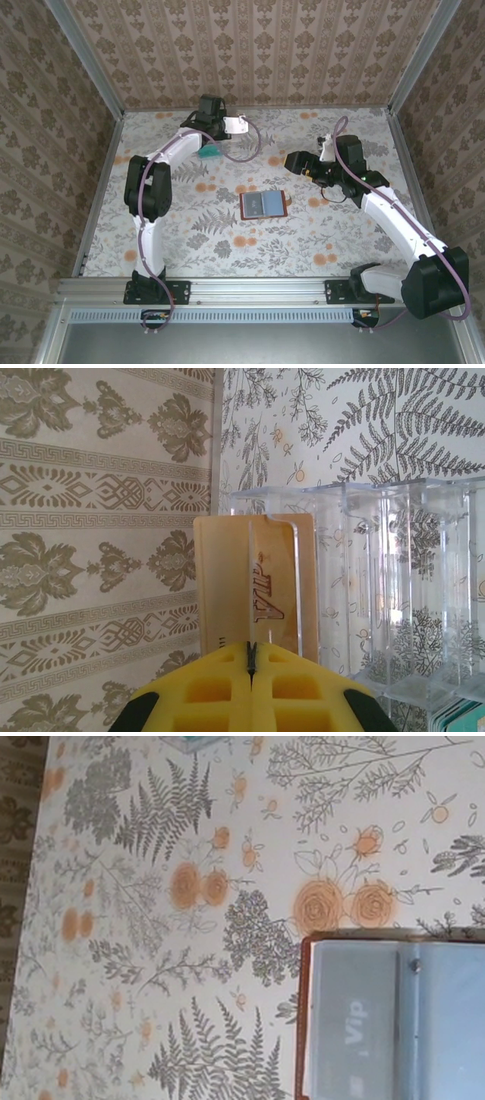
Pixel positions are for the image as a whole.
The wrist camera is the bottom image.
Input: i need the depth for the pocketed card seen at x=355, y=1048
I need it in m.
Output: 0.312 m
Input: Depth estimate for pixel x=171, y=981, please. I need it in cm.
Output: 46.4 cm
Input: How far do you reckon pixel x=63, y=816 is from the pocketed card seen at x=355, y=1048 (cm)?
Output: 49.0 cm
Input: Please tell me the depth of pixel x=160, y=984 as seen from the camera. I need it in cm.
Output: 47.6 cm
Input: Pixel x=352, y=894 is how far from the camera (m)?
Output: 0.335 m
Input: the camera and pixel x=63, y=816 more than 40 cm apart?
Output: Yes
